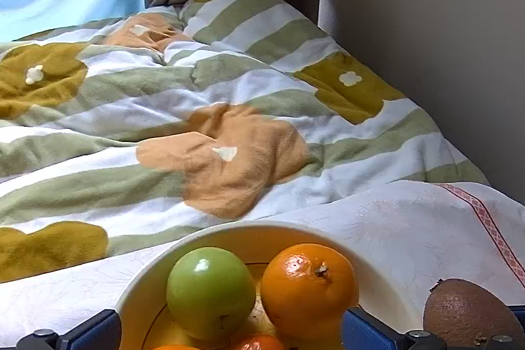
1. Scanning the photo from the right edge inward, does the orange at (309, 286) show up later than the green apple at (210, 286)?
no
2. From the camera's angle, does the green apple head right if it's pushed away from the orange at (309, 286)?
no
